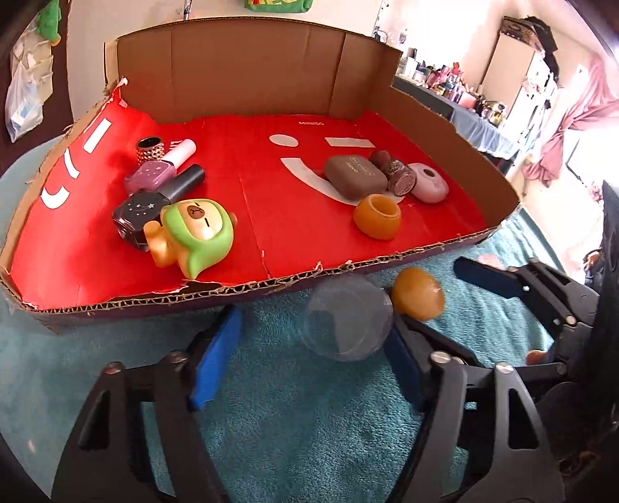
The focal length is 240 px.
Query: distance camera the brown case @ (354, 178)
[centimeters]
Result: Maybe 18.4 centimeters.
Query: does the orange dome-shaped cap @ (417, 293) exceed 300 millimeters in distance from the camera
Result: No.
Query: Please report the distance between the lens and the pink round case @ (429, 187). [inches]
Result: Approximately 8.0 inches.
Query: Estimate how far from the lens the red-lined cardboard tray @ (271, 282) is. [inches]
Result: It's 3.5 inches away.
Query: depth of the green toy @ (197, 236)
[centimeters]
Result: Maybe 10.5 centimeters.
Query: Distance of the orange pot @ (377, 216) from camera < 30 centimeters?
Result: Yes.
